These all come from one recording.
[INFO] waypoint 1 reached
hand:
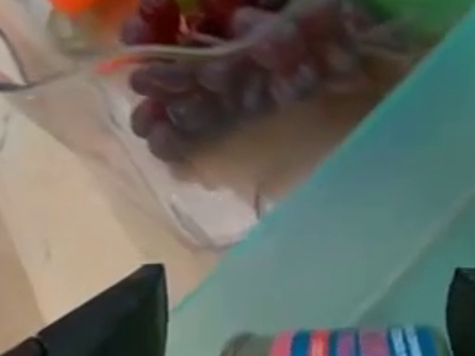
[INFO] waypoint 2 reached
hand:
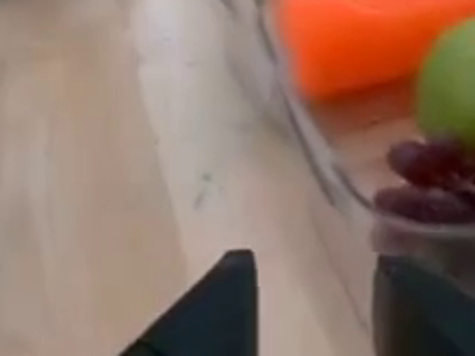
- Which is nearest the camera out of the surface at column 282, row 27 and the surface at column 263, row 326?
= surface at column 263, row 326
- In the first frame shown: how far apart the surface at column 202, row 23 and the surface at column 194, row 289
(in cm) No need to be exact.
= 10
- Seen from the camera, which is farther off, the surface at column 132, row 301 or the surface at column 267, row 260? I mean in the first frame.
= surface at column 267, row 260
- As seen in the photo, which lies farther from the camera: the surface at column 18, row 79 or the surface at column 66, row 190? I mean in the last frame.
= surface at column 18, row 79
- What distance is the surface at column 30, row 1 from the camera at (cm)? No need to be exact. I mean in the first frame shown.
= 40
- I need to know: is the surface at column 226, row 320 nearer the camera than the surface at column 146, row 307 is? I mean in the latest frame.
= Yes
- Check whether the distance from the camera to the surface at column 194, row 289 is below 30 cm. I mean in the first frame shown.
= Yes
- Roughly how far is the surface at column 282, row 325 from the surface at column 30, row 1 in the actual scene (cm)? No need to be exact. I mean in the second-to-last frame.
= 31
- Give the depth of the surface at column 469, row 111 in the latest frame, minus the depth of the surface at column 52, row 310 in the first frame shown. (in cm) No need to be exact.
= 6
